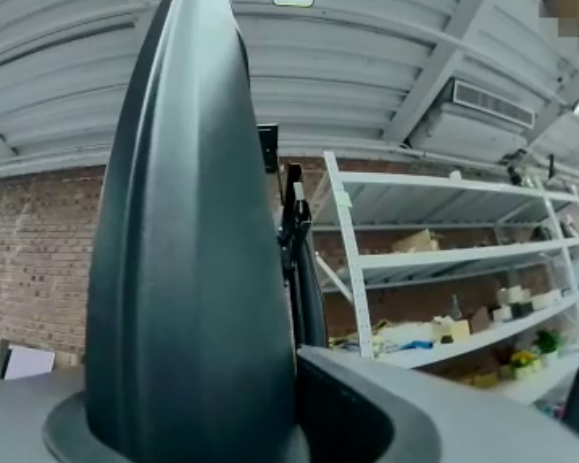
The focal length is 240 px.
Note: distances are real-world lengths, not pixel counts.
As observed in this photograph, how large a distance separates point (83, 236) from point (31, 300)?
2.095 ft

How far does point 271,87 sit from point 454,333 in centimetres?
191.9

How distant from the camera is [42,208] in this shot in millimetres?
1370

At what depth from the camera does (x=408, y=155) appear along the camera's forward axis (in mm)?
2088

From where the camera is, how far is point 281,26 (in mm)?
1302

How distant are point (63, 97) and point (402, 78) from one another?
2.745 meters

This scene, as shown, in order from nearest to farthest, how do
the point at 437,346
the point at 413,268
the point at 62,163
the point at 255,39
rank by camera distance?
the point at 437,346 → the point at 413,268 → the point at 255,39 → the point at 62,163

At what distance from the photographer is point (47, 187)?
1.445 metres

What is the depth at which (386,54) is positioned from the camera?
154.3 centimetres

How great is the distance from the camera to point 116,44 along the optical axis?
1.115 m

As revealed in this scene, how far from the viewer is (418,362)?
866 mm

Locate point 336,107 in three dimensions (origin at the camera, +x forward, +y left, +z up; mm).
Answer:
(1975, -425, 1047)

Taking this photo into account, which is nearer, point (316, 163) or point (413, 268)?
point (413, 268)

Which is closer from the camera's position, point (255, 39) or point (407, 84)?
point (255, 39)

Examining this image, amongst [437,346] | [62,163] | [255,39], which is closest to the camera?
[437,346]

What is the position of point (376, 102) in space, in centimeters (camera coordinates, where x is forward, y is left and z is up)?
(195.6, -77.5, 108.7)

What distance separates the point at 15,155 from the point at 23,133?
481mm

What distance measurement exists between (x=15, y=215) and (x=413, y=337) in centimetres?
299.7

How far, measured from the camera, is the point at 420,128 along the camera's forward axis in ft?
6.578

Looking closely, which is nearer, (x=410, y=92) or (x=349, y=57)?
(x=349, y=57)

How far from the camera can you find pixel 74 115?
4.820ft

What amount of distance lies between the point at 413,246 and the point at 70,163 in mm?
2647

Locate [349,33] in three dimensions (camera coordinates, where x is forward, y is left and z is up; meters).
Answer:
(1.389, -0.455, 1.310)
